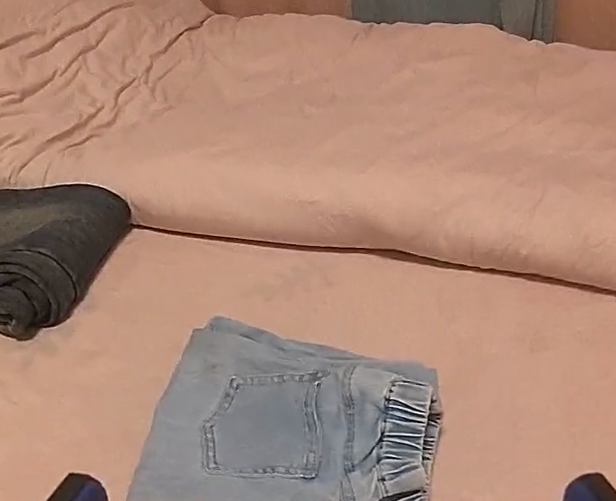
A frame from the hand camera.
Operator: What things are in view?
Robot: Folded light-blue jeans, a rolled dark garment, pink bedding, gripper tips
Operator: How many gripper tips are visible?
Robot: Two
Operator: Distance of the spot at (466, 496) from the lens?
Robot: Approx. 374 mm
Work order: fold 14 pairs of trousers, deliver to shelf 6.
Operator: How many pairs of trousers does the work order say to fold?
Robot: The work order says to fold 14 pairs of trousers.
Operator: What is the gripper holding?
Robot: Nothing
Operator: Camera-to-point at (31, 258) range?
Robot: Approx. 561 mm
